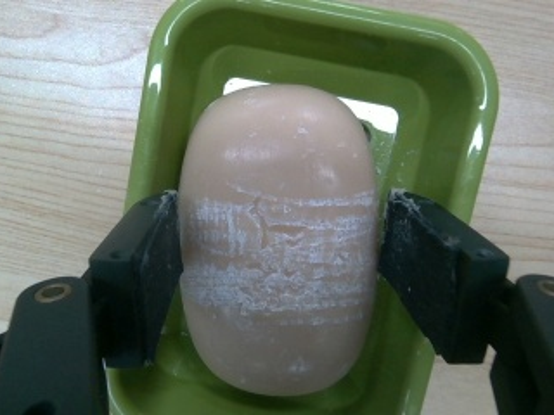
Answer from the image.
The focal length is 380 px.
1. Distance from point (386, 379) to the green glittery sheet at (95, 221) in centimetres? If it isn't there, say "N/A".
N/A
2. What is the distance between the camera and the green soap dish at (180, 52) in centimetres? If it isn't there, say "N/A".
10
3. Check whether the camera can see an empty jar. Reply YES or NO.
NO.
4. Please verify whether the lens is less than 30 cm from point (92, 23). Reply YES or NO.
YES.
